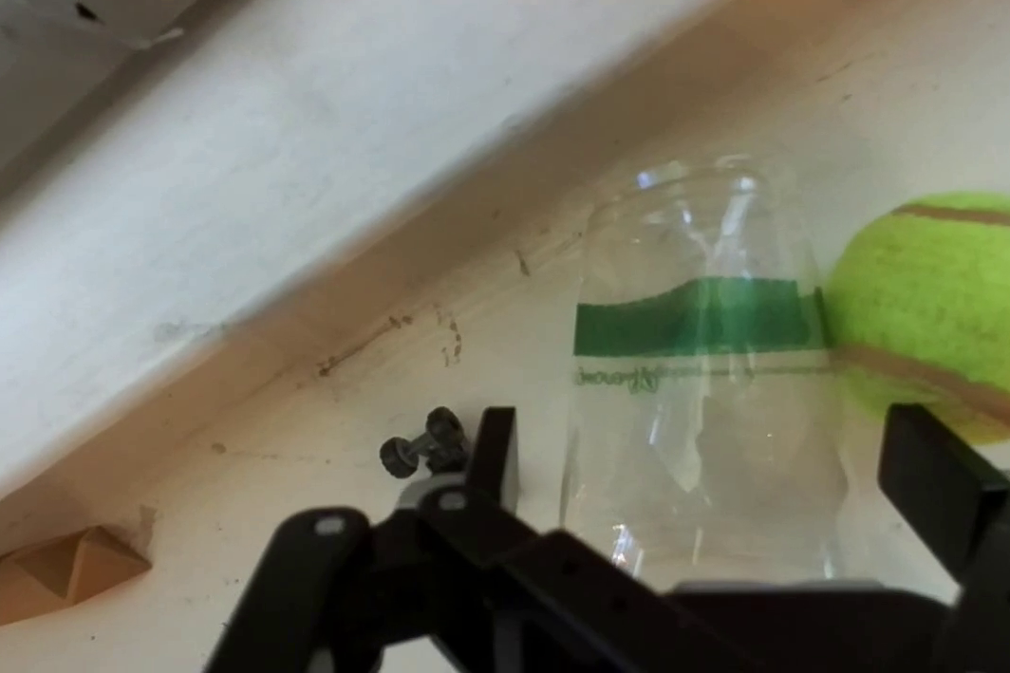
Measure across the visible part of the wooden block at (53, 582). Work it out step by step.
Physical span ≈ 2.3 cm
Endpoints: (42, 543), (61, 607)
Apparent span = √((61 − 42)² + (607 − 543)²) = 67 px
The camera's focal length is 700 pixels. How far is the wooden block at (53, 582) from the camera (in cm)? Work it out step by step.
Depth = focal length × physical span ÷ apparent span = 700 × 2.3 ÷ 67 = 24.0 cm
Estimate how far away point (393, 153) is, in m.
0.142
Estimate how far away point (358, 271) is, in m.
0.223
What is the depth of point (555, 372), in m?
0.220
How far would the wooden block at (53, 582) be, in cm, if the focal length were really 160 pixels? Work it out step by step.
Depth = focal length × physical span ÷ apparent span = 160 × 2.3 ÷ 67 = 5.5 cm
